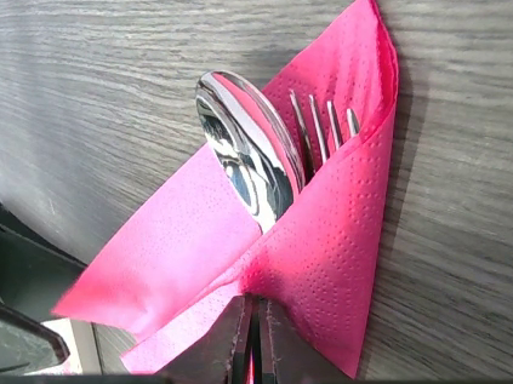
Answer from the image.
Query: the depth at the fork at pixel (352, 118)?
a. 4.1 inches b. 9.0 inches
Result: a
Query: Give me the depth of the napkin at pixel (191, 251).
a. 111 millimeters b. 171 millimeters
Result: b
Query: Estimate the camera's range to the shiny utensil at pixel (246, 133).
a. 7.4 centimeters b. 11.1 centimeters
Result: b
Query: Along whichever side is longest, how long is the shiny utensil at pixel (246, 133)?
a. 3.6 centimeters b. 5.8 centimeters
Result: a
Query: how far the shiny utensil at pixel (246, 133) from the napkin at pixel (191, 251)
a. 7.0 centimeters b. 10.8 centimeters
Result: a
